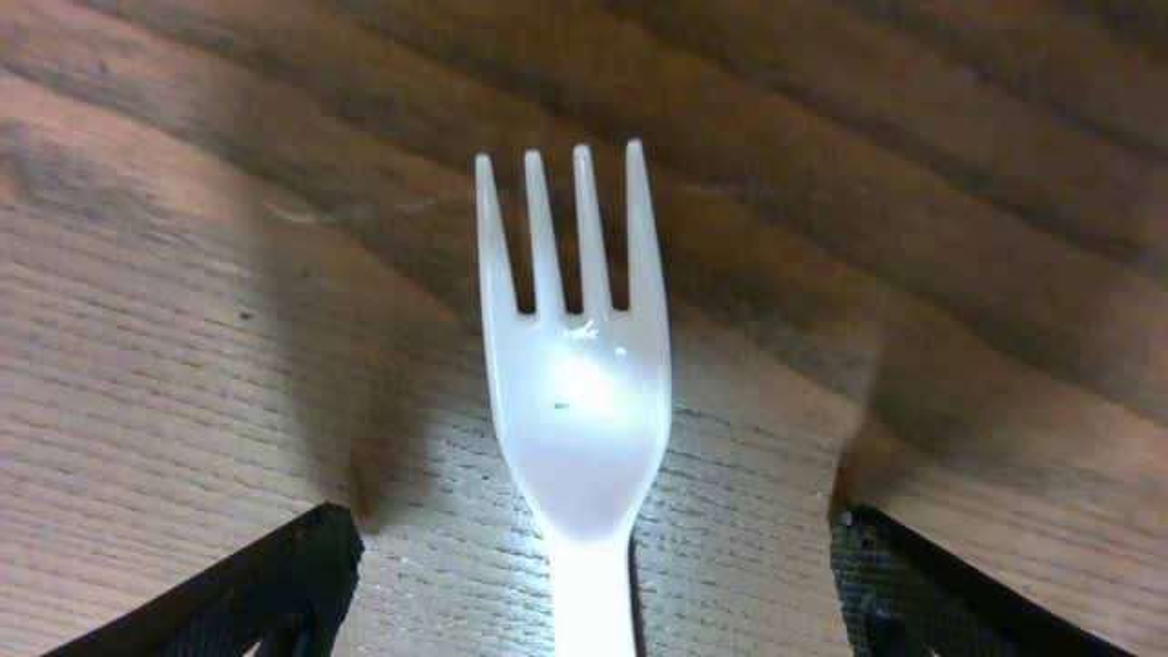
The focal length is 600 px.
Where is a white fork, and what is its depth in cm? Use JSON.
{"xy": [577, 365], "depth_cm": 8.1}
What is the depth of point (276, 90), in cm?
7.2
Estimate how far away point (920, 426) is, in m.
0.091
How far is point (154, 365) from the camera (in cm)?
8.9
